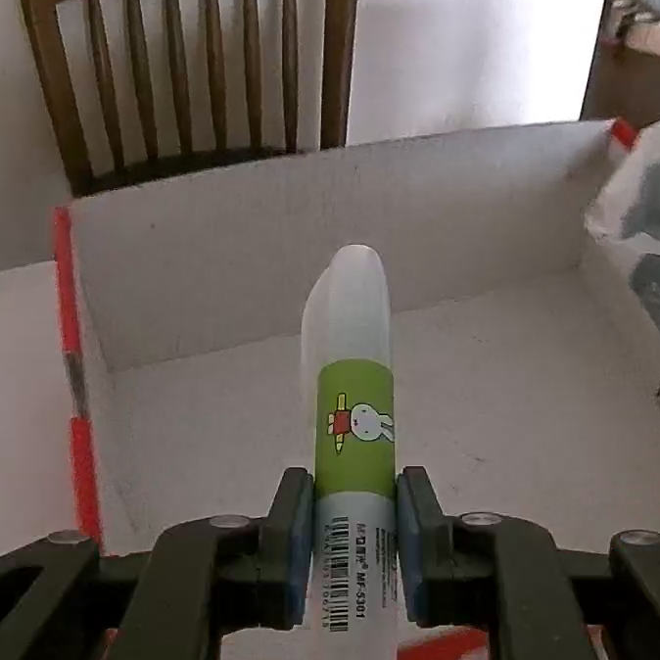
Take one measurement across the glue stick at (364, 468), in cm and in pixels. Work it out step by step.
True size: about 1.5 cm
Endpoints: (315, 470), (394, 467)
Size in pixels = sqrt((394 - 315)^2 + (470 - 467)^2) = 79 px
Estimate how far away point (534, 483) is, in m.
0.324
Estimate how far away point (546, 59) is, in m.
1.224
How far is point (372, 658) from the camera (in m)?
0.122
